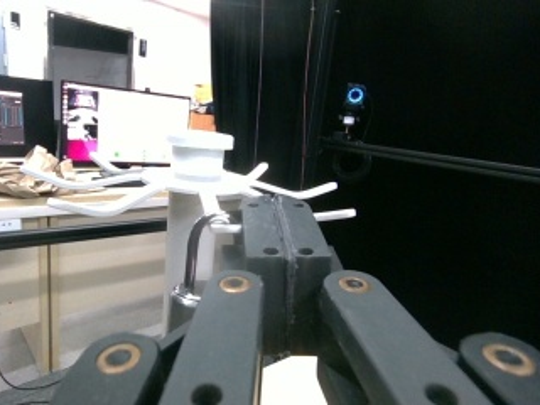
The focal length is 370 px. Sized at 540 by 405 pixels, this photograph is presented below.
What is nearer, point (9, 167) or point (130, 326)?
point (9, 167)

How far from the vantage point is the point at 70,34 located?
360.8 centimetres

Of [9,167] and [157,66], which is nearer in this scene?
[9,167]

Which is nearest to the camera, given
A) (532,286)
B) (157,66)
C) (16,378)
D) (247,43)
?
(532,286)

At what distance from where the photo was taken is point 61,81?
1416 millimetres

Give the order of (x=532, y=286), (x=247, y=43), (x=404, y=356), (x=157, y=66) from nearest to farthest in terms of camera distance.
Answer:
(x=404, y=356)
(x=532, y=286)
(x=247, y=43)
(x=157, y=66)

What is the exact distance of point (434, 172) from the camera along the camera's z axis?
127.9 centimetres

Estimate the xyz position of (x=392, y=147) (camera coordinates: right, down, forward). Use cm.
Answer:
(44.5, -20.2, 138.7)

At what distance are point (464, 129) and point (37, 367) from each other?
5.766 ft

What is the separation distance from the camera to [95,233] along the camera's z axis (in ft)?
3.22

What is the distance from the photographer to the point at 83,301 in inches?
55.46

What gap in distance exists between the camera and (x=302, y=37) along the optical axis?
1430 millimetres

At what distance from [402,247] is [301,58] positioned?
0.81 m

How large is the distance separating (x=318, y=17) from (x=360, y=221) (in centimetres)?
79.6

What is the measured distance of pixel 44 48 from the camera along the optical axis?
346.2cm

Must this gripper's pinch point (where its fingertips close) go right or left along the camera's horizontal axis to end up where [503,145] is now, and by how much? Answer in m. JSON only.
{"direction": "right", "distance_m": 0.683}

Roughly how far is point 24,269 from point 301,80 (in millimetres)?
1240

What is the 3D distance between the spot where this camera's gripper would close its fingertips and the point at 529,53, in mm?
1266

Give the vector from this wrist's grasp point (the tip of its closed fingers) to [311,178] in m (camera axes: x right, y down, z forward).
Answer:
(0.164, -0.107, 1.400)

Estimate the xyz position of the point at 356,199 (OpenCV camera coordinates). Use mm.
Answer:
(344, -10, 1505)

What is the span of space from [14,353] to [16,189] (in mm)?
719

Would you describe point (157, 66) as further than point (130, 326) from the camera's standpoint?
Yes

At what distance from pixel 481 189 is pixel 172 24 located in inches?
166.88

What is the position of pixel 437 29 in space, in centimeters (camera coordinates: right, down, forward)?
(54.1, -56.2, 123.2)

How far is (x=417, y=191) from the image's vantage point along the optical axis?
4.355 feet

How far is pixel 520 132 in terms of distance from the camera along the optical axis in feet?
3.62

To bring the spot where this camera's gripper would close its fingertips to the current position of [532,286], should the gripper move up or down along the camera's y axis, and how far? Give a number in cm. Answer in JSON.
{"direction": "down", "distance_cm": 23.2}
